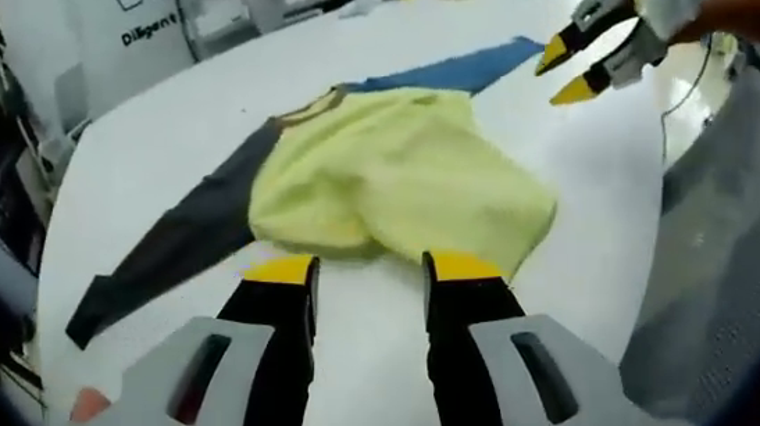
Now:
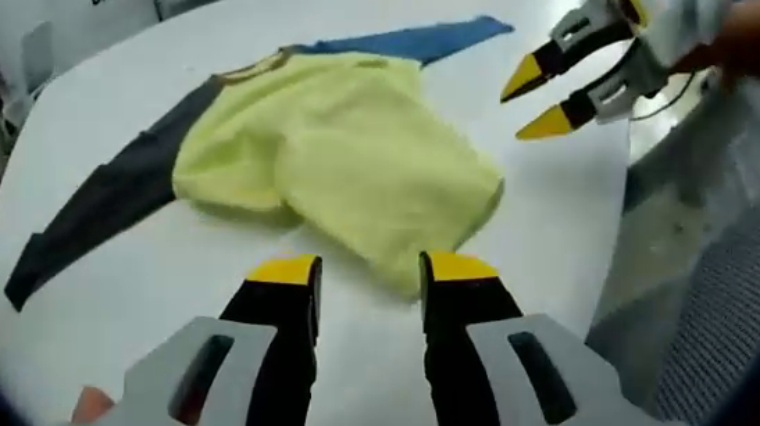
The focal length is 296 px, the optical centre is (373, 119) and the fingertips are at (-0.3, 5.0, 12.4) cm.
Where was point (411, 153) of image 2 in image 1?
[478, 183]
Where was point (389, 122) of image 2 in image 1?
[453, 156]
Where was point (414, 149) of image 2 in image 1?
[479, 180]
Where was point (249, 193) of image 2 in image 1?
[331, 232]
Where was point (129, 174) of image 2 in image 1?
[201, 217]
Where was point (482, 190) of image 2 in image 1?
[540, 212]
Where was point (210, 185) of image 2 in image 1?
[289, 226]
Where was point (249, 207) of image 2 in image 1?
[333, 244]
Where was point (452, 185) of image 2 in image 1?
[514, 210]
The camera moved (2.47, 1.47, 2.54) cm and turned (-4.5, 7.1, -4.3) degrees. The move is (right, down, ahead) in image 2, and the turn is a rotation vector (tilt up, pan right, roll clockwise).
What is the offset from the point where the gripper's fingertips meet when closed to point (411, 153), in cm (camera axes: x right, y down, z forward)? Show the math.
In image 1: (478, 183)
Lens distortion: too large to triangulate
Depth ≈ 20.9 cm
Right of the camera = (x - centre x) × depth / focal length = (411 - 373) × 20.9 / 296 = 2.7 cm
Down from the camera = (y - centre y) × depth / focal length = (153 - 119) × 20.9 / 296 = 2.4 cm
Offset = (right, down, depth) - fingertips = (2.7, 2.4, 20.9) - (-0.3, 5.0, 12.4) = (3.0, -2.6, 8.5) cm
Would closing now pinch that exact spot? no
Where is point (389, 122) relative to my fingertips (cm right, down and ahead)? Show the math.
In image 1: (453, 156)
Lens distortion: too large to triangulate
Depth ≈ 23.3 cm
Right of the camera = (x - centre x) × depth / focal length = (389 - 373) × 23.3 / 296 = 1.3 cm
Down from the camera = (y - centre y) × depth / focal length = (122 - 119) × 23.3 / 296 = 0.2 cm
Offset = (right, down, depth) - fingertips = (1.3, 0.2, 23.3) - (-0.3, 5.0, 12.4) = (1.6, -4.8, 10.9) cm
Would closing now pinch that exact spot? no
